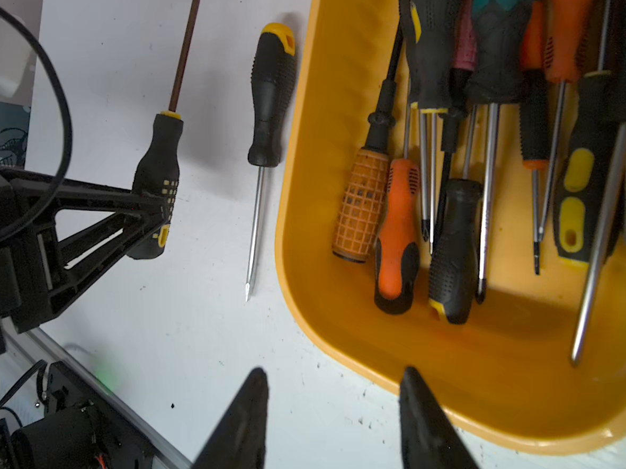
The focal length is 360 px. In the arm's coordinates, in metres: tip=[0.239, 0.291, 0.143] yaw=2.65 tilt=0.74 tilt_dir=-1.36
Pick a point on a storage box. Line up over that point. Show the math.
Storage box: pixel (316, 87)
Spot straight below the gripper: (430, 303)
Offset right in the image ≈ -0.052 m
Offset up in the image ≈ 0.105 m
Image right, in the arm's axes = (cos(yaw), sin(yaw)) = (cos(2.65), sin(2.65)) = (-0.882, 0.472)
Image up, in the arm's axes = (-sin(yaw), cos(yaw)) = (-0.472, -0.882)
Move = offset right * image right + offset up * image up = -0.052 * (-0.882, 0.472) + 0.105 * (-0.472, -0.882) = (-0.004, -0.117) m
New position = tip + move = (0.239, 0.291) + (-0.004, -0.117) = (0.235, 0.174) m
Distance to move = sqrt((-0.004)^2 + (-0.117)^2) = 0.117 m
Lined up to begin with (within 0.02 m)? 0.117 >= 0.02, so no
